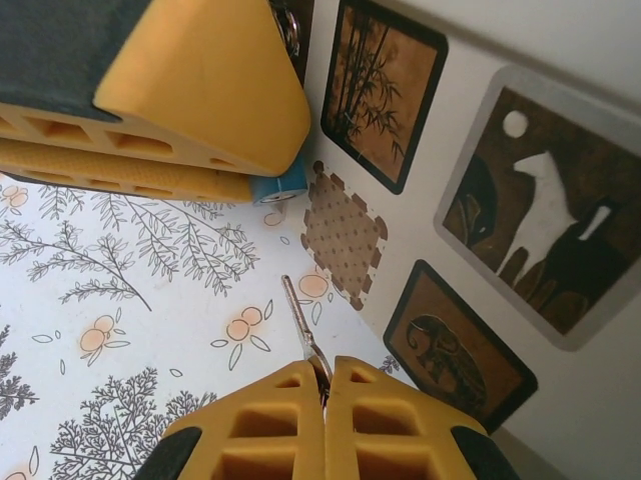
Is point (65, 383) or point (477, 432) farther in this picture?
point (65, 383)

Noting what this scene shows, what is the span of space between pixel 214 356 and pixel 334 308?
0.05 meters

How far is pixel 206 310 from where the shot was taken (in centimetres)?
17.0

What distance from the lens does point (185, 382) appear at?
0.15m

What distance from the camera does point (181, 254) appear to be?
188 millimetres

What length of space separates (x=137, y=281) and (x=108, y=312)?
18 mm

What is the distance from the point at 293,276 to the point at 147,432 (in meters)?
0.08

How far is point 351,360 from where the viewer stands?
9.1 centimetres

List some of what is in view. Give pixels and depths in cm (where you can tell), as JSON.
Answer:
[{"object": "thin silver key", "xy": [299, 318]}, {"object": "bluish padlock", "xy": [277, 189], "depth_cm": 8.5}]

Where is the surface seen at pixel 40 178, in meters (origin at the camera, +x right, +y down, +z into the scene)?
(-0.069, -0.015, 0.096)

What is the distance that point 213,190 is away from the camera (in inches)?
3.95

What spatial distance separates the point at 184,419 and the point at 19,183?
0.726 ft

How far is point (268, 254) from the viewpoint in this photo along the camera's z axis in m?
0.18

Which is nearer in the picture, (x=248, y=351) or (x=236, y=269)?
(x=248, y=351)

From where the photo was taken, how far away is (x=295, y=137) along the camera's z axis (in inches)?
3.18

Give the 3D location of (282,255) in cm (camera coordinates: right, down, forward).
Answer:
(-1.8, 0.8, 18.5)

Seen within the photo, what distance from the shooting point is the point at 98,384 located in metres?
0.15

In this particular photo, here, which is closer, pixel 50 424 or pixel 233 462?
pixel 233 462
